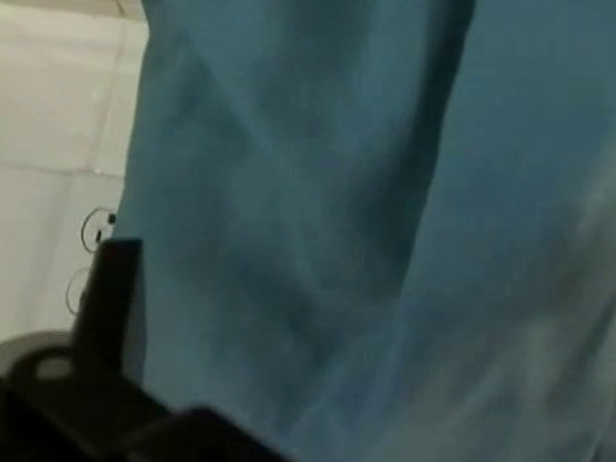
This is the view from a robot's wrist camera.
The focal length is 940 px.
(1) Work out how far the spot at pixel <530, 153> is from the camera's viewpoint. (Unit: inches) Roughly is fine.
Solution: ~7 in.
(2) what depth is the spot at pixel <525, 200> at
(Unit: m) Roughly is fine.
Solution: ~0.17 m.
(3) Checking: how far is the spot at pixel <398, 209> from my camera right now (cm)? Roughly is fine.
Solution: ~20 cm.
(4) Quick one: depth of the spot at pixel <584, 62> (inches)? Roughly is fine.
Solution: ~7 in.
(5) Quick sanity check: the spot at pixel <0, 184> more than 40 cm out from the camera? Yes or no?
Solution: Yes.
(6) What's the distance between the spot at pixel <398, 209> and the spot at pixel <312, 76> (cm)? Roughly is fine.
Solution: ~3 cm.
